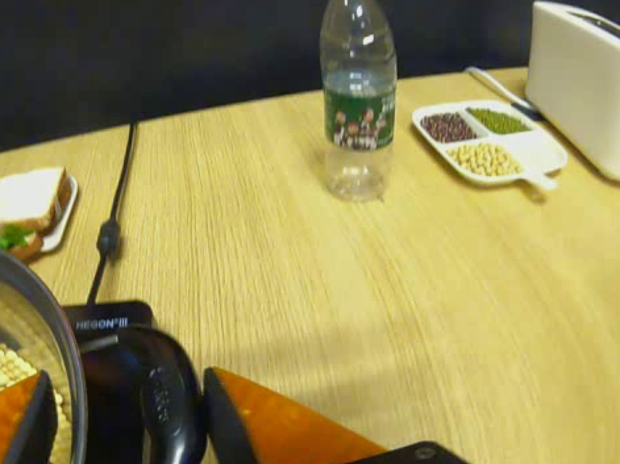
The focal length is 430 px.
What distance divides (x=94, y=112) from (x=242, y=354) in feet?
1.675

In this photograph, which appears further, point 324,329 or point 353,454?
point 324,329

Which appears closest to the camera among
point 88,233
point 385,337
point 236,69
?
point 385,337

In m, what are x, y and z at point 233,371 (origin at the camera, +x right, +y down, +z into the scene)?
(-0.045, 0.109, 0.275)

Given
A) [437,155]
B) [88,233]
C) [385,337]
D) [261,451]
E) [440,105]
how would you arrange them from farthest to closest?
[440,105] → [437,155] → [88,233] → [385,337] → [261,451]

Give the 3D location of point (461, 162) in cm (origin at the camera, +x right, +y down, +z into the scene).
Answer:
(17.0, -7.6, 43.0)

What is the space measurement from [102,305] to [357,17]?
309 mm

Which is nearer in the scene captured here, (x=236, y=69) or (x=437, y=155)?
(x=437, y=155)

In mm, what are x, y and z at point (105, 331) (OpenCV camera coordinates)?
(-119, 72, 228)

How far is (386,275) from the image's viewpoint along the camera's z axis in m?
0.344

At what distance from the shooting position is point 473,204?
0.406 m

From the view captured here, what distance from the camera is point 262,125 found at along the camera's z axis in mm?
530

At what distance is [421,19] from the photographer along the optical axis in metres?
0.624

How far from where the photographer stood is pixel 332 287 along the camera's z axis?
0.335m

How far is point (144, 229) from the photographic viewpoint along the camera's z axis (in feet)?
1.250

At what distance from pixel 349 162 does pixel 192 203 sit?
0.536ft

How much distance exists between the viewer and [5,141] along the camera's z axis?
54.7 cm

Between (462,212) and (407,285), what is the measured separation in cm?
11.8

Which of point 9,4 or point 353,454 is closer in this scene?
point 353,454

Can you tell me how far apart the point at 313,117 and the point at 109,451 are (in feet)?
1.606

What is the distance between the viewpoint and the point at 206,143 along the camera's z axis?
500 mm

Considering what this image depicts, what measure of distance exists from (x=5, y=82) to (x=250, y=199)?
45.3 centimetres

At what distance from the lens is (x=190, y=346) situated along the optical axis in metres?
0.288
